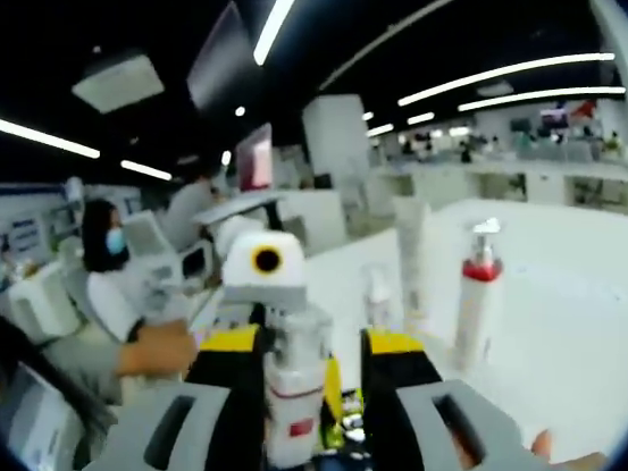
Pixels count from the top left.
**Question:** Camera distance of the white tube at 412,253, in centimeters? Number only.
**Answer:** 26.4

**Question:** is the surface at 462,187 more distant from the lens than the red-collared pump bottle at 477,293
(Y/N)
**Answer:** Y.

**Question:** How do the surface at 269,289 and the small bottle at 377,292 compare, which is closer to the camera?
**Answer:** surface at 269,289

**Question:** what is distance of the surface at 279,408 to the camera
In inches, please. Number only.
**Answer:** 3.9

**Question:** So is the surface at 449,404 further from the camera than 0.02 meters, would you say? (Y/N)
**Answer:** Y.

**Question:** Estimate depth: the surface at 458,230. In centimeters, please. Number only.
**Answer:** 62.3

